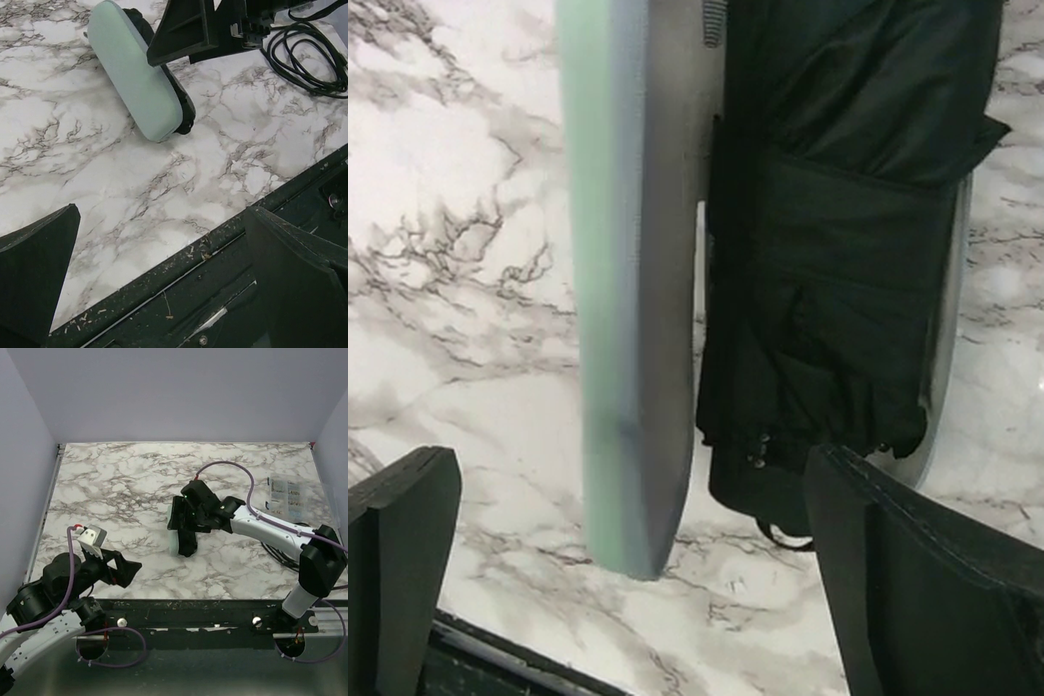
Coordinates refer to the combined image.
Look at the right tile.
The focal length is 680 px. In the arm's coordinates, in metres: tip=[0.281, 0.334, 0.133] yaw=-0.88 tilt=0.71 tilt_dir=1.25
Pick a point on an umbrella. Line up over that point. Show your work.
Umbrella: pixel (845, 218)
Spot straight below the gripper: (723, 387)
Offset right in the picture ~ 0.031 m
Offset up in the picture ~ 0.050 m
Picture right, in the arm's axes = (cos(yaw), sin(yaw)) = (cos(-0.88), sin(-0.88)) = (0.637, -0.771)
Picture up, in the arm's axes = (-sin(yaw), cos(yaw)) = (0.771, 0.637)
Move = offset right * picture right + offset up * picture up = 0.031 * (0.637, -0.771) + 0.050 * (0.771, 0.637) = (0.058, 0.008) m
New position = tip + move = (0.281, 0.334) + (0.058, 0.008) = (0.339, 0.342) m
Distance to move = sqrt(0.058**2 + 0.008**2) = 0.059 m
Lined up to begin with (within 0.02 m)? 0.059 >= 0.02, so no
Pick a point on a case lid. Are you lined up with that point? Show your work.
Case lid: pixel (629, 269)
Spot straight below the gripper: (723, 387)
Offset right in the picture ~ -0.005 m
Offset up in the picture ~ 0.041 m
Picture right, in the arm's axes = (cos(yaw), sin(yaw)) = (cos(-0.88), sin(-0.88)) = (0.637, -0.771)
Picture up, in the arm's axes = (-sin(yaw), cos(yaw)) = (0.771, 0.637)
Move = offset right * picture right + offset up * picture up = -0.005 * (0.637, -0.771) + 0.041 * (0.771, 0.637) = (0.028, 0.030) m
New position = tip + move = (0.281, 0.334) + (0.028, 0.030) = (0.309, 0.364) m
Distance to move = sqrt(0.028**2 + 0.030**2) = 0.041 m
Lined up (within 0.02 m)? 0.041 >= 0.02, so no
